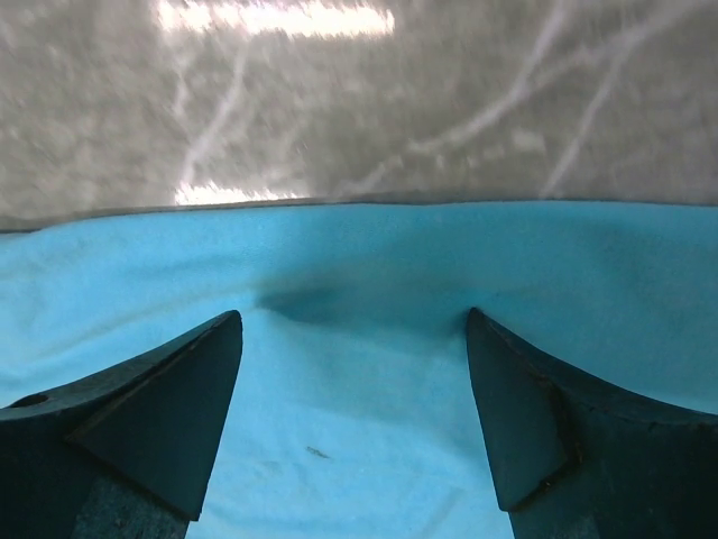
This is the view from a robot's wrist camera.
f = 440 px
camera range to point (223,152) (inches):
5.6
distance from camera to point (434,239) (inches):
5.4
camera-to-point (144,414) distance (inches):
3.3
spatial distance point (60,238) to point (342,212) (inches):
4.5
point (551,273) or point (60,238) in front:
point (551,273)
point (485,167) depth value (inches):
5.0
3D dist point (551,273) to point (434,239) (inches):
1.4
